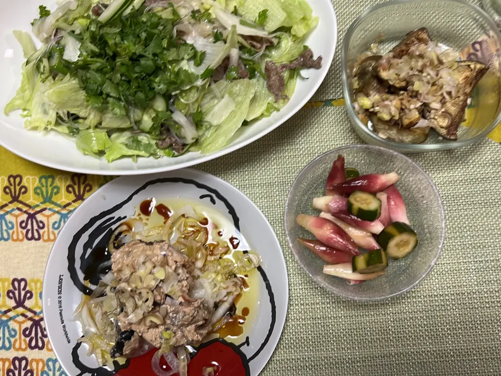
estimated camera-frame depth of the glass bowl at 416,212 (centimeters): 35.0
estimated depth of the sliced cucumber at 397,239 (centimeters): 32.0
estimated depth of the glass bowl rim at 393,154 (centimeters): 34.0
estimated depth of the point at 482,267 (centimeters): 35.3
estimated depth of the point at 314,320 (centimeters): 35.6
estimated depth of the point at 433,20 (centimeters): 35.2
